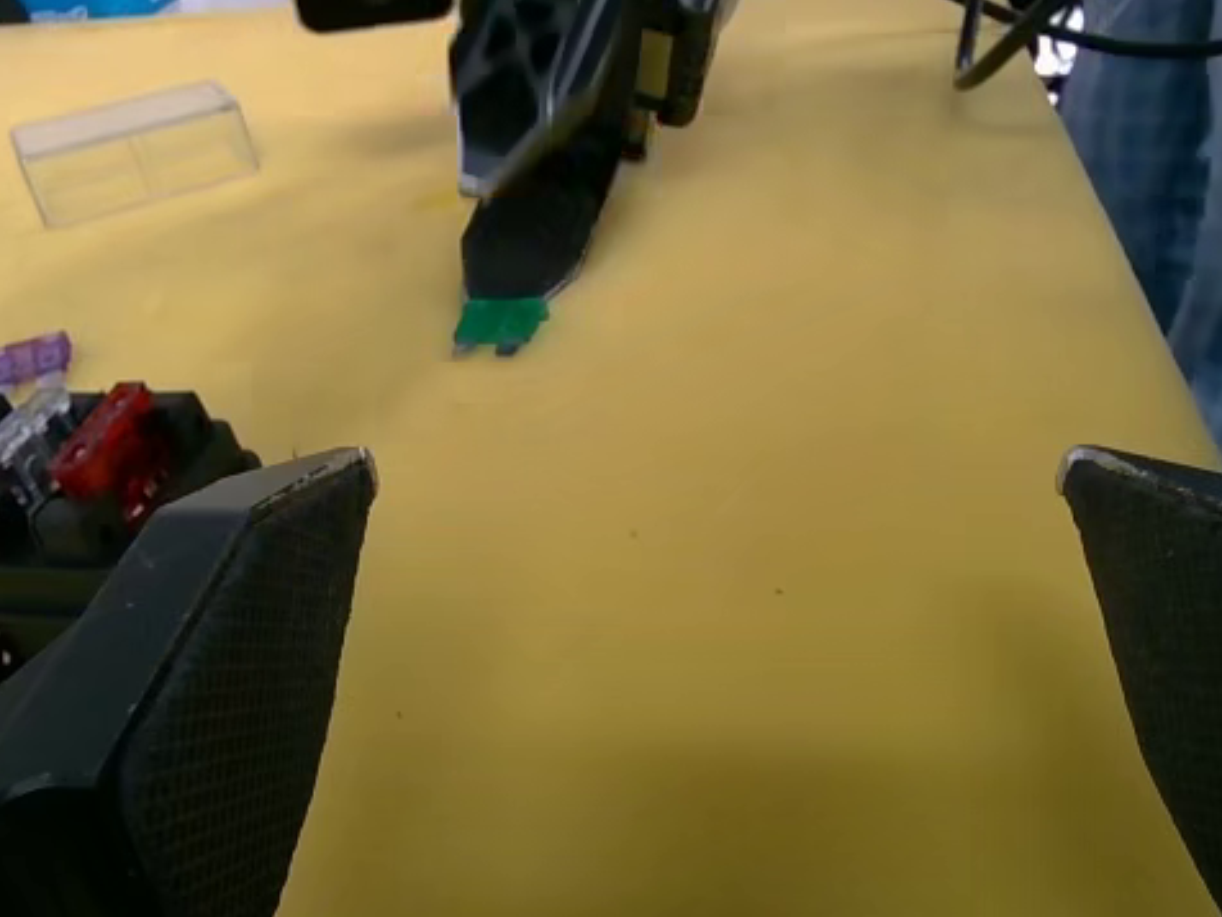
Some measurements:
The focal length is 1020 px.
If the wrist camera rolled 180 degrees about its lens axis, on which side of the purple fuse seen at [37, 358] would the green fuse seen at [494, 324] appear, right or left? left
To shift a zoomed-in viewing window from the green fuse seen at [494, 324] over to the red fuse seen at [116, 453], would the window move left or right? left
If a function returns true when its first argument is nearer the camera, does `check(the red fuse seen at [116, 453], the green fuse seen at [494, 324])` return true? yes
If the gripper traveled in a straight line from the camera to each object, which trip would be shorter, the red fuse seen at [116, 453] or the green fuse seen at [494, 324]? the red fuse
Which side edge of the image is the red fuse seen at [116, 453] close to, left or right? left
